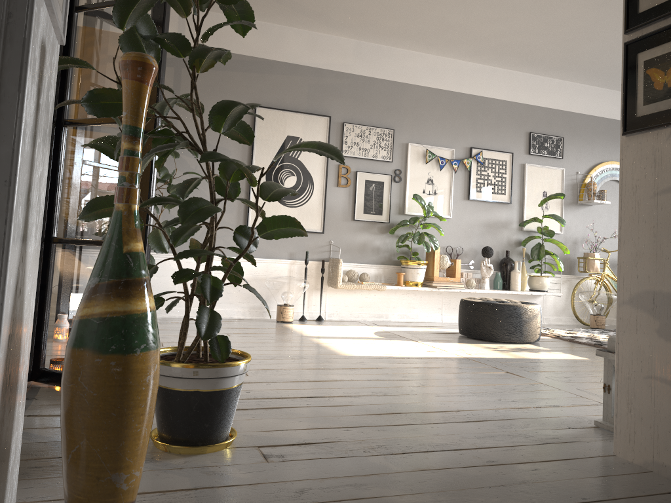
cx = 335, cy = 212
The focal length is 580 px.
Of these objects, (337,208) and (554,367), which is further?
(337,208)

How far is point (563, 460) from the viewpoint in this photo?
2022 mm

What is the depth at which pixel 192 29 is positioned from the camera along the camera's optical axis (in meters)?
5.67

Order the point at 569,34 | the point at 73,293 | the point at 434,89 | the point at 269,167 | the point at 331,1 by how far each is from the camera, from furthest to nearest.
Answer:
the point at 434,89 → the point at 569,34 → the point at 331,1 → the point at 73,293 → the point at 269,167

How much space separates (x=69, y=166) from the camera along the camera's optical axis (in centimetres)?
270

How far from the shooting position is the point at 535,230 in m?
6.91

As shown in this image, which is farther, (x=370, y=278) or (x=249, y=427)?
(x=370, y=278)

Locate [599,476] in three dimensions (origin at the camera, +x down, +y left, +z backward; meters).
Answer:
(0.86, -0.86, -1.89)

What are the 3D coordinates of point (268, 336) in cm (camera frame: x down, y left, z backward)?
(98, 53, -458)

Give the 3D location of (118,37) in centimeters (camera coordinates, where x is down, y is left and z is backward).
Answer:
(-80, 99, -265)

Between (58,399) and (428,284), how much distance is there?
432 cm

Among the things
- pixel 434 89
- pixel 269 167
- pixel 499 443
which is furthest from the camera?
pixel 434 89

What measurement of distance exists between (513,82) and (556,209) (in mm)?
1621

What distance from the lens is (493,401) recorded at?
282 cm

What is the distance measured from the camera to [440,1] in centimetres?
522

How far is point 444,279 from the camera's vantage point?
619cm

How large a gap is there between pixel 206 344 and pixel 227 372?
16cm

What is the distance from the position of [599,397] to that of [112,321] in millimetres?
2696

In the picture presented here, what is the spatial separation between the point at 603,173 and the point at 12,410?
7.32 m

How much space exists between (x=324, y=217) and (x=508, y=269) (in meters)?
2.24

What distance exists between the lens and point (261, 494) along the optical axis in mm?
1592

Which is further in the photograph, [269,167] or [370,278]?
[370,278]

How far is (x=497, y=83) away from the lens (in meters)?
6.86
